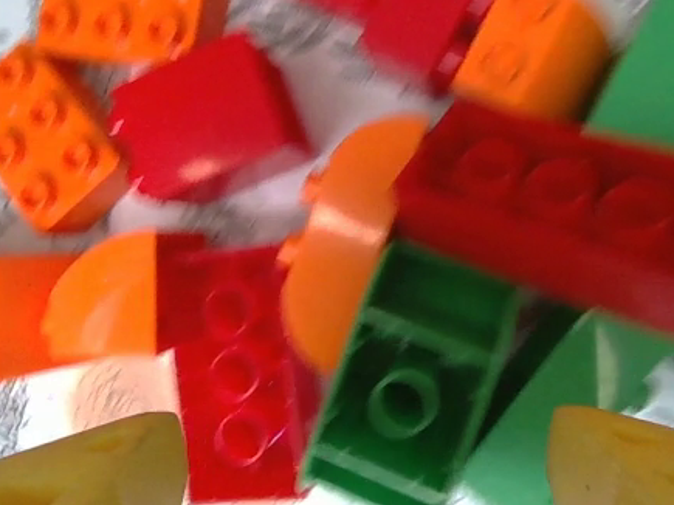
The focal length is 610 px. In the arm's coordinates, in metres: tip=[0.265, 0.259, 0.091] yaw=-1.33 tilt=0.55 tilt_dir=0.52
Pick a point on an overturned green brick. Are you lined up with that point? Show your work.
Overturned green brick: at (409, 401)
Where the gripper would land: (395, 387)
Gap right in the picture ≈ 0.002 m
Gap up in the picture ≈ -0.004 m
Picture right, in the arm's axes = (cos(yaw), sin(yaw)) = (cos(-1.33), sin(-1.33)) = (0.238, -0.971)
Picture up, in the arm's axes = (-sin(yaw), cos(yaw)) = (0.971, 0.238)
Move = gap right * picture right + gap up * picture up = 0.002 * (0.238, -0.971) + (-0.004) * (0.971, 0.238) = (-0.003, -0.003) m
New position = tip + move = (0.265, 0.259) + (-0.003, -0.003) = (0.262, 0.256) m
Distance to move = sqrt((-0.003)^2 + (-0.003)^2) = 0.004 m
Lined up (within 0.02 m)? 0.004 < 0.02, so yes
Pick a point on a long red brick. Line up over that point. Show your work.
Long red brick: at (572, 209)
Where the gripper would land: (395, 387)
Gap right in the picture ≈ 0.037 m
Gap up in the picture ≈ 0.037 m
Picture right, in the arm's axes = (cos(yaw), sin(yaw)) = (cos(-1.33), sin(-1.33)) = (0.238, -0.971)
Picture up, in the arm's axes = (-sin(yaw), cos(yaw)) = (0.971, 0.238)
Move = gap right * picture right + gap up * picture up = 0.037 * (0.238, -0.971) + 0.037 * (0.971, 0.238) = (0.045, -0.027) m
New position = tip + move = (0.265, 0.259) + (0.045, -0.027) = (0.310, 0.232) m
Distance to move = sqrt(0.045^2 + (-0.027)^2) = 0.052 m
Already lined up (within 0.02 m)? 0.052 >= 0.02, so no
